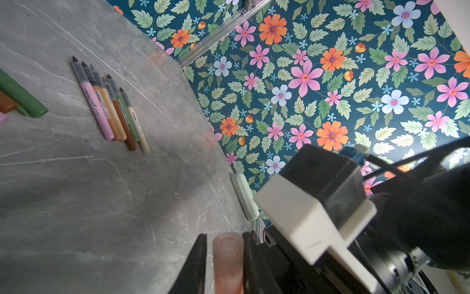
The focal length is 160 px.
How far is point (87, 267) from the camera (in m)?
0.146
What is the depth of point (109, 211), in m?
0.185
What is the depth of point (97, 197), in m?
0.182
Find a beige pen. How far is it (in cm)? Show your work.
Position in the image: (142, 141)
Edge pixels: (122, 88), (147, 152)
Apparent size = √((147 - 122)² + (152 - 88)²) = 69 px
Physical size ≈ 12.2 cm
Depth = focal length × physical size / apparent size = 160 × 12.2 / 69 = 28.3 cm
